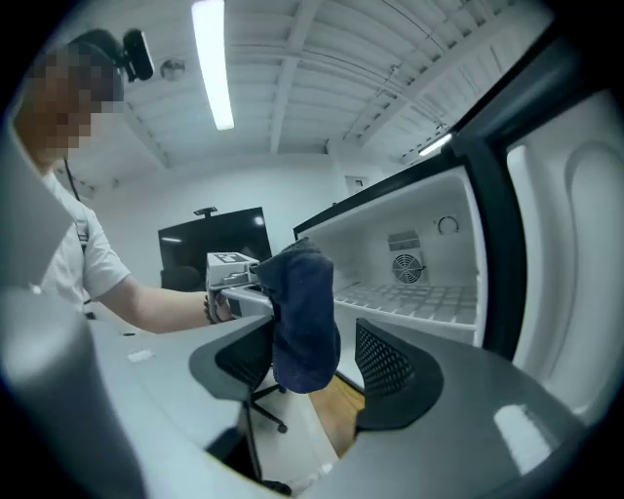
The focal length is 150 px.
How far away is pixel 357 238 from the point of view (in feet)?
1.639

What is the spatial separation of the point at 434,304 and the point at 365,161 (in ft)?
9.217

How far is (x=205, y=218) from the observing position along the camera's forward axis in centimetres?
137.0

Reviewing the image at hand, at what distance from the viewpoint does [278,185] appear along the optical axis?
202.7cm

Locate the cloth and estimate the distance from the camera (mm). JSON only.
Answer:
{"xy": [302, 313], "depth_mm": 80}

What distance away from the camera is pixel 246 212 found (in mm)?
1506

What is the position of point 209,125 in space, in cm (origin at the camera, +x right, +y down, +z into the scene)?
(-134.6, -153.9, 130.2)

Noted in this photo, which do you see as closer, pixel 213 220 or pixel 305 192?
pixel 213 220

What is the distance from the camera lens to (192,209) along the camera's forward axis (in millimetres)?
1618

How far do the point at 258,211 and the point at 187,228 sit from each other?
2.690 ft

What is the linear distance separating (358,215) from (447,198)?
0.217 m

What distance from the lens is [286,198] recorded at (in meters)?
2.037

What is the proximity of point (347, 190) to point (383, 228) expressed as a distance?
197.9 cm

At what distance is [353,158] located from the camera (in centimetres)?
230.8

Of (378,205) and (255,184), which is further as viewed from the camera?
(255,184)

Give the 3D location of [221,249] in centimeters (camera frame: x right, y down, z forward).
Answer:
(-98.6, 2.6, 140.1)

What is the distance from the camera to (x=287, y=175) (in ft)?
6.837
